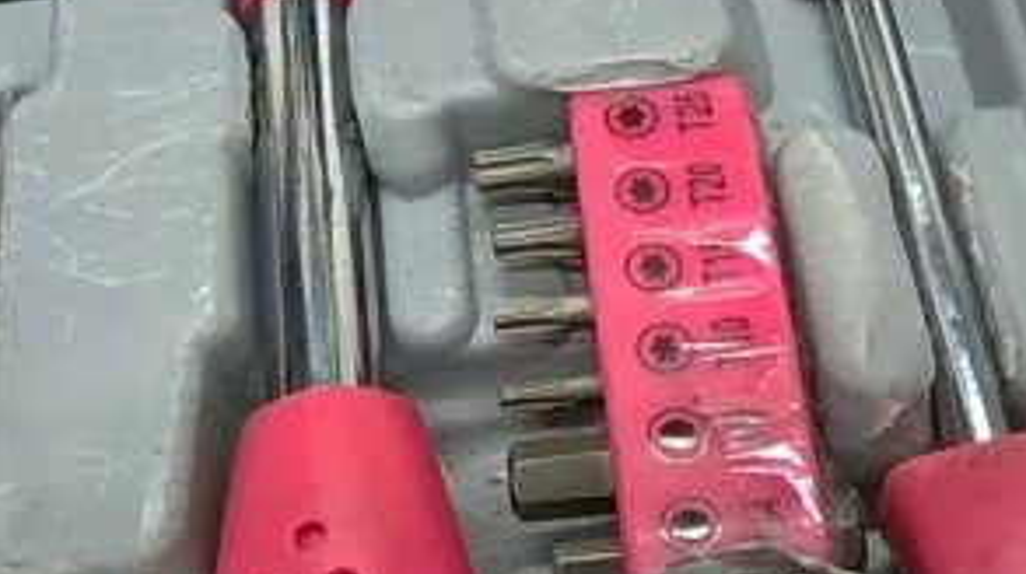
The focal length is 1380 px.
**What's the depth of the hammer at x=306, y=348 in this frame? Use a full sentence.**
The estimated depth of the hammer at x=306, y=348 from the camera is 110 millimeters.

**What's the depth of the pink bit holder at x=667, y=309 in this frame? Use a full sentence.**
The estimated depth of the pink bit holder at x=667, y=309 from the camera is 106 millimeters.

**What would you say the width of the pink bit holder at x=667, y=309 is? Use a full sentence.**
Width-wise, the pink bit holder at x=667, y=309 comes in at 15 millimeters.

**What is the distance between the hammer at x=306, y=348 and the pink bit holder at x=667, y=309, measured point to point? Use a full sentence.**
The distance of the hammer at x=306, y=348 from the pink bit holder at x=667, y=309 is about 29 millimeters.

